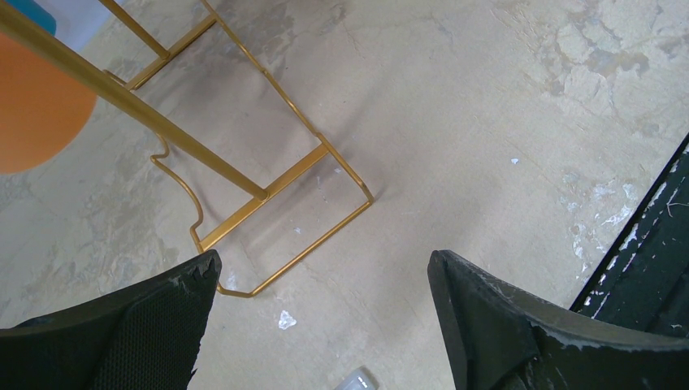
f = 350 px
the depth at point (136, 330) (mm)? A rough figure will do. -> About 89 millimeters
Ranking point (290, 81) and point (509, 218) by distance from the camera, which comes out farther? -> Point (290, 81)
In this picture, how far from the camera is point (652, 164) (mm)? A rough figure will do. -> About 280 millimeters
Report the point-to-point distance between point (223, 166) and point (652, 164). [mm] A rough figure will do. -> About 337 millimeters
